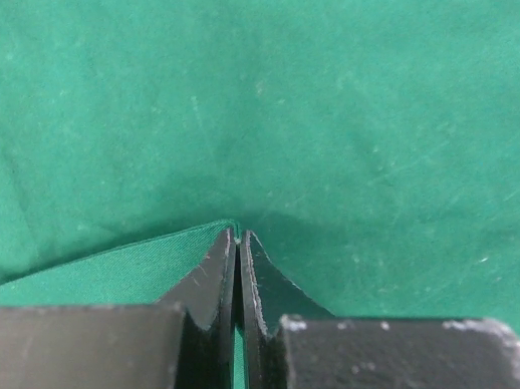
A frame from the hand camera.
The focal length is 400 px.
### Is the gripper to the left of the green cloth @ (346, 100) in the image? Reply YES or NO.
YES

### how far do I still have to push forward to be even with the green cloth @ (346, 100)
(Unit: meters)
Around 0.047 meters forward.

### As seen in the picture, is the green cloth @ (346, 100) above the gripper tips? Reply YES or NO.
YES.

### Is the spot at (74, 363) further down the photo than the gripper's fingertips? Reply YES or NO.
YES.

